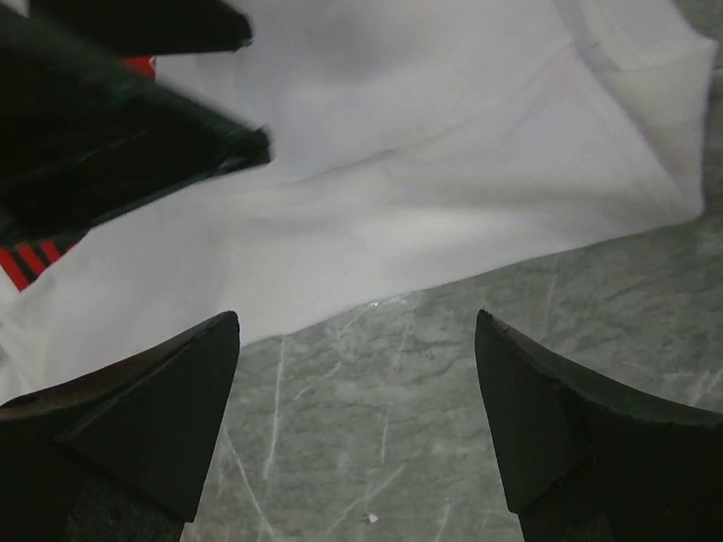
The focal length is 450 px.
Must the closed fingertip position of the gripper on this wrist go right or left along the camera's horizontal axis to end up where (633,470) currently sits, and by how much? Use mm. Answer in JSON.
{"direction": "right", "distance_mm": 40}

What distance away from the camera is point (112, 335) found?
319 mm

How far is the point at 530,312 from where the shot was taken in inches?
9.37

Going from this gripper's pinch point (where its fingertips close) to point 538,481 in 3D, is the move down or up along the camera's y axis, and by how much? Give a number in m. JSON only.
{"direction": "down", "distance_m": 0.026}

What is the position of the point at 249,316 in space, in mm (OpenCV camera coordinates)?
(-78, 31, 284)

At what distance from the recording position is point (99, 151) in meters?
0.127

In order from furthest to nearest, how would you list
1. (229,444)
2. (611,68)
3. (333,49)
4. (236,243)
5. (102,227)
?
1. (229,444)
2. (102,227)
3. (236,243)
4. (333,49)
5. (611,68)

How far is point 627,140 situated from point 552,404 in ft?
0.557

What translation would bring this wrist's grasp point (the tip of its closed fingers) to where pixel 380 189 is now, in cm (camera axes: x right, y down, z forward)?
(1.0, -6.1, 9.0)

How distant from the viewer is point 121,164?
0.435 ft

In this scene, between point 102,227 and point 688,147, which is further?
point 102,227

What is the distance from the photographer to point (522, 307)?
0.238 metres

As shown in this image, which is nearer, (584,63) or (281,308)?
(584,63)

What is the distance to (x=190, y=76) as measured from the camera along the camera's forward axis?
0.248 meters

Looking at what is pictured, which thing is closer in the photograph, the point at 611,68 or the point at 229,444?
the point at 611,68

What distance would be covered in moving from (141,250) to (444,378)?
0.211 metres

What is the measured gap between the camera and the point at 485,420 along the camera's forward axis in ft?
0.864

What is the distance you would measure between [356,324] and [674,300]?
168 mm

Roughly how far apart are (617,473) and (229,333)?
112mm

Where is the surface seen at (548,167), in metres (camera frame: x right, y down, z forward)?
(0.086, -0.049, 0.215)

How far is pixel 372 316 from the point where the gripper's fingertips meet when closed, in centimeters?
11.4

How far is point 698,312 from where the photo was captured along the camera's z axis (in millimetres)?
216

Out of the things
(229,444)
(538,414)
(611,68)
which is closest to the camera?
(538,414)

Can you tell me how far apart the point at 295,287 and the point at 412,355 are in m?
0.081

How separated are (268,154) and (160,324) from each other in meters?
0.204

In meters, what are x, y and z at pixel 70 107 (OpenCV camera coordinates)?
(-0.078, -0.042, 0.114)

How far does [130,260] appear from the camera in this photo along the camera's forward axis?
0.969ft
